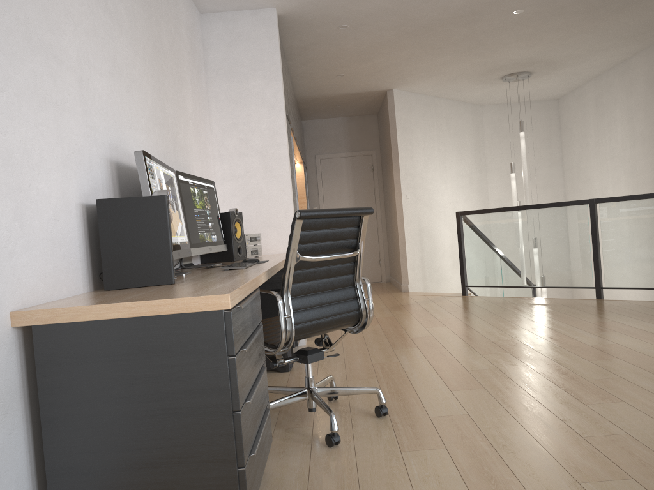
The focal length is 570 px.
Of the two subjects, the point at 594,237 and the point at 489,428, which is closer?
the point at 489,428

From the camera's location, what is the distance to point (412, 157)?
7.69m

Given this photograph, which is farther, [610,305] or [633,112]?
[633,112]

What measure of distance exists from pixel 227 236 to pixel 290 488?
79.8 inches

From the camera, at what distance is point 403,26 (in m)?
5.15

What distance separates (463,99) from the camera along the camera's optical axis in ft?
27.8

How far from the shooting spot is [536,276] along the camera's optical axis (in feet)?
20.0

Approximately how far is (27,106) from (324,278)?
1.35 metres

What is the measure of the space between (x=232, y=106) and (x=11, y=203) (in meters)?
3.09

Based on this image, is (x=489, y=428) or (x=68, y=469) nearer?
(x=68, y=469)

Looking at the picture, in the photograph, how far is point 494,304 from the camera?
584cm

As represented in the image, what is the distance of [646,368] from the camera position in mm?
3113

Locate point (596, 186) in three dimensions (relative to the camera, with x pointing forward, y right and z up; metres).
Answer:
(8.00, 3.81, 0.83)

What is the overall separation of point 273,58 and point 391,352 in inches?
97.0

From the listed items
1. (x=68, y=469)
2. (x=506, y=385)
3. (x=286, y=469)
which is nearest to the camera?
(x=68, y=469)

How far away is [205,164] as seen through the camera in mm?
4206

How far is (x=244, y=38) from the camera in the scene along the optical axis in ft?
14.8

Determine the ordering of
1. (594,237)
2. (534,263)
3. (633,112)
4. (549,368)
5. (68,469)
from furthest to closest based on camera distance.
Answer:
(633,112)
(534,263)
(594,237)
(549,368)
(68,469)

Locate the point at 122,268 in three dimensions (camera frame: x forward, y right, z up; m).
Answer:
(2.02, -0.73, -0.09)

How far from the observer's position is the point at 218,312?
153 cm

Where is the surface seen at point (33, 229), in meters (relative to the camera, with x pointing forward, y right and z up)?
(1.69, -0.87, 0.05)

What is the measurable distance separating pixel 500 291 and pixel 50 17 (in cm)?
642

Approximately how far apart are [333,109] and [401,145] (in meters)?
1.44
